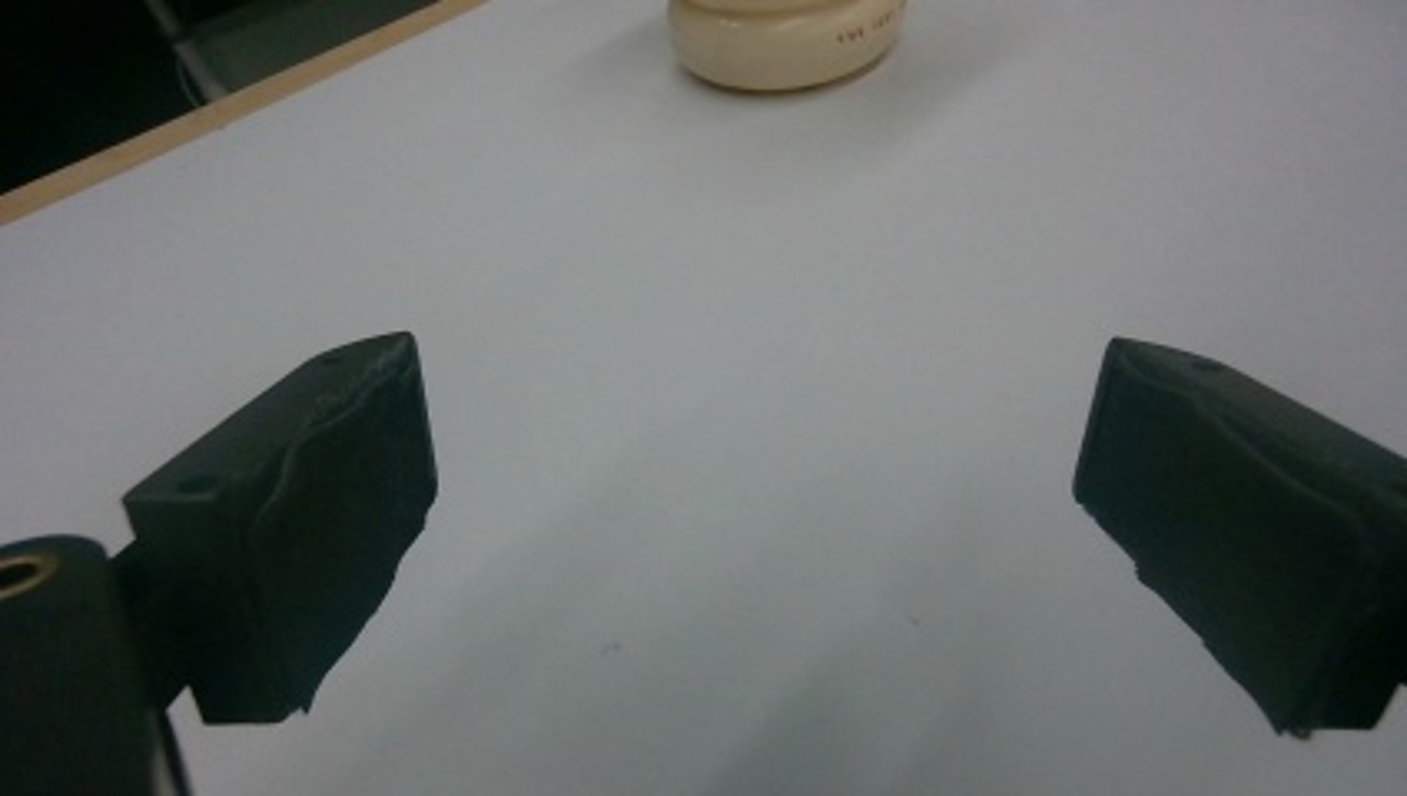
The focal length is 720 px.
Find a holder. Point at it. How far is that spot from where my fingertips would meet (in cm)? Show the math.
Where the fingertips would meet: at (768, 411), depth ≈ 11.2 cm
Holder: at (791, 38), depth ≈ 28.0 cm
Forward = object depth - fingertip depth = 28.0 - 11.2 = 16.8 cm
Right of the fingertips ≈ 2.4 cm
Down from the fingertips ≈ -14.3 cm
Straight-line distance = sqrt(forward^2 + right^2 + down^2) = sqrt(16.8^2 + 2.4^2 + (-14.3)^2) = 22.2 cm
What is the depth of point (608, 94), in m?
0.327
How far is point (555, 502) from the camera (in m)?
0.179
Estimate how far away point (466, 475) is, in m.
0.188
